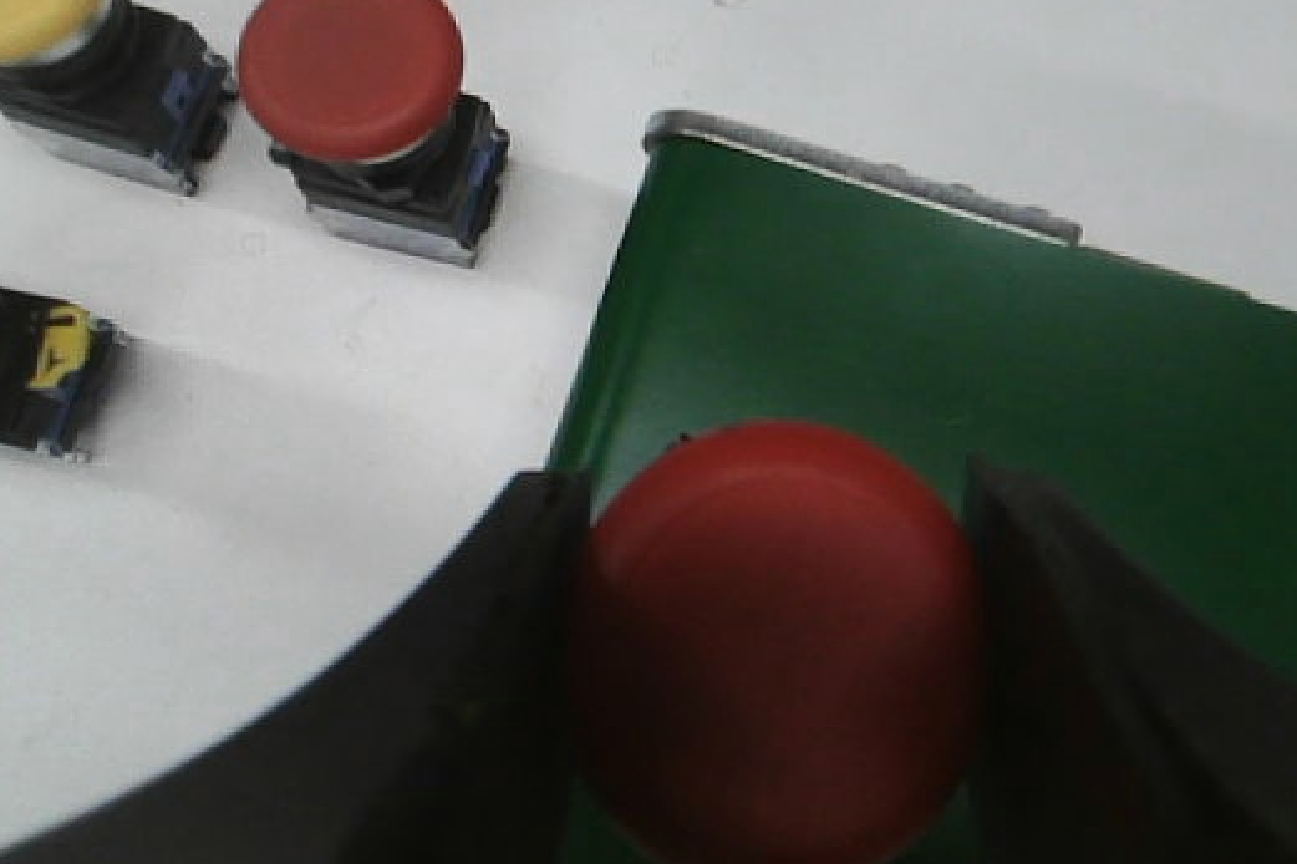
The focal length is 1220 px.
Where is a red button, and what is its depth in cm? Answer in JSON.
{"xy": [349, 48], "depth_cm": 21.8}
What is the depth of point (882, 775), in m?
0.10
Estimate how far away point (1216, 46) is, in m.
0.32
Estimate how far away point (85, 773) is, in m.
0.24
